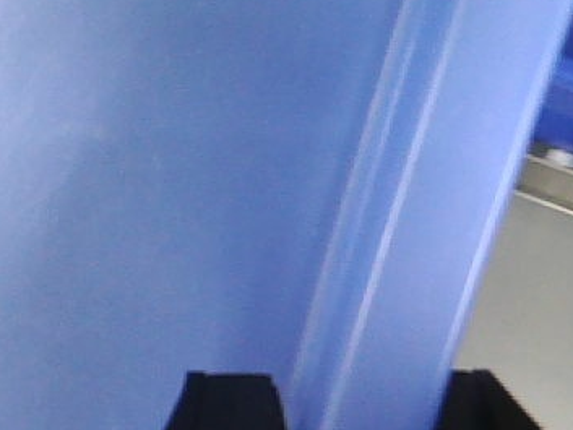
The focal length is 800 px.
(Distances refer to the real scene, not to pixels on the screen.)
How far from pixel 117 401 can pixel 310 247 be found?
1.97 inches

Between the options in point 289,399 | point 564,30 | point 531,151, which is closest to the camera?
point 564,30

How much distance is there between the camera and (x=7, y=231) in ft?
0.506

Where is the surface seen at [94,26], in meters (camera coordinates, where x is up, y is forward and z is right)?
(0.032, 0.140, -0.033)

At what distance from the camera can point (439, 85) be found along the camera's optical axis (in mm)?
100

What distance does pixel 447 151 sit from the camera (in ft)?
0.325

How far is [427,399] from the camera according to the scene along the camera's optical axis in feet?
0.320

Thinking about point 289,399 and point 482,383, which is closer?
point 482,383

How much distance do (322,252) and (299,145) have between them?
20 millimetres

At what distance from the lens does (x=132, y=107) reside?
141 millimetres

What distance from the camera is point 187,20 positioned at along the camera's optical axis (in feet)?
0.460

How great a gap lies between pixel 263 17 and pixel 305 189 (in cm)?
3.2

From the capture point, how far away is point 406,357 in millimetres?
99

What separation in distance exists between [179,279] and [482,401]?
2.80 inches

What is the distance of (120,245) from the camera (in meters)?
0.150

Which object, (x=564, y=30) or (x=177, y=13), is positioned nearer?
(x=564, y=30)

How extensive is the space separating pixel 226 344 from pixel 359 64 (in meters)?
0.059

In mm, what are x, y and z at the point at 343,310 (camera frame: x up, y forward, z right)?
(-13, 110, 8)

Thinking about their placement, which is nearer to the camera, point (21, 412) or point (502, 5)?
point (502, 5)

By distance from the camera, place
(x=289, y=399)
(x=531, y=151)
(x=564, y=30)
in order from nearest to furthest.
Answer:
(x=564, y=30) < (x=289, y=399) < (x=531, y=151)

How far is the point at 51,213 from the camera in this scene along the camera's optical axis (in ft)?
0.498

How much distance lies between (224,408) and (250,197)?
0.058 m

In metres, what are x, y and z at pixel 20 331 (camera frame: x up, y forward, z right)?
(-0.022, 0.157, -0.051)
